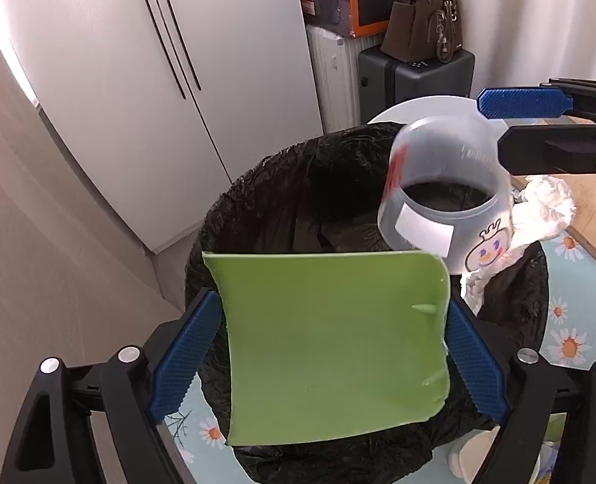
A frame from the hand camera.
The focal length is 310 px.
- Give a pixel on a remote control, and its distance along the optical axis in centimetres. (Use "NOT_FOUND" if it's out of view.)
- NOT_FOUND
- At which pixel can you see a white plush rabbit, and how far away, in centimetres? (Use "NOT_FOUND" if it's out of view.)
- NOT_FOUND
